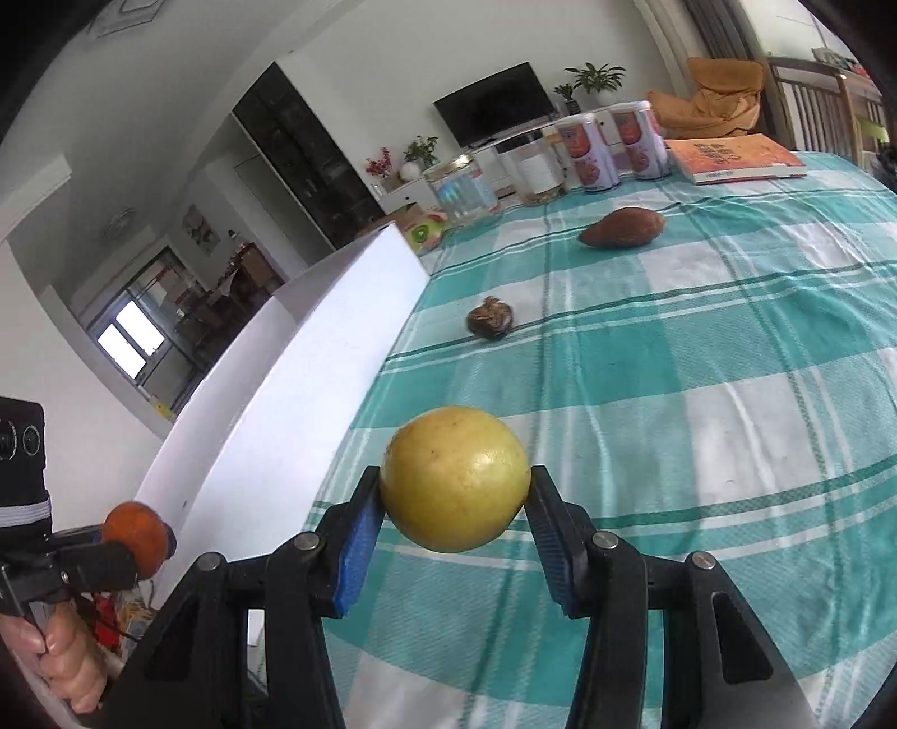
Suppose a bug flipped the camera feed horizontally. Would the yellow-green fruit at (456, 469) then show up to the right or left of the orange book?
right
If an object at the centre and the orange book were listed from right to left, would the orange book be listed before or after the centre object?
before
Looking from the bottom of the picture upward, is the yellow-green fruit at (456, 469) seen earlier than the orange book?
yes
